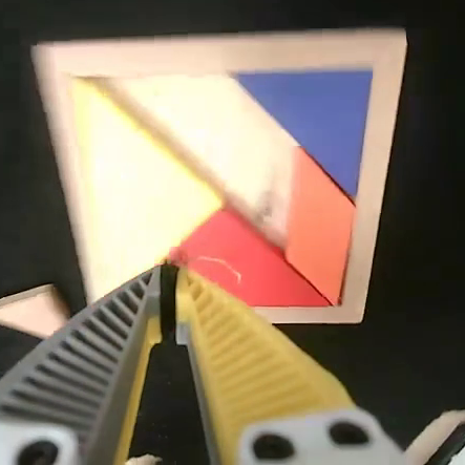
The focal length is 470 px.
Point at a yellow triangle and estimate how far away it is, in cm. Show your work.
Pixel: (130, 192)
Endpoints: (87, 188), (197, 178)
Size in pixels = √((197 − 87)² + (188 − 178)²) = 110 px
Actual size ≈ 4.5 cm
Depth = focal length × actual size / size in pixels = 470 × 4.5 / 110 = 19.2 cm
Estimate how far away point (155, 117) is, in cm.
17.8
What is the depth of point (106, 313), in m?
0.108
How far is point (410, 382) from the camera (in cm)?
23.8
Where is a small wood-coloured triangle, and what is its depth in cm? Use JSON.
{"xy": [26, 308], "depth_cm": 21.9}
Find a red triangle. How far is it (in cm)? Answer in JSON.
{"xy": [237, 270], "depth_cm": 20.8}
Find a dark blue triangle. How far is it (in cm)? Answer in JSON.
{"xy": [315, 119], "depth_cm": 17.7}
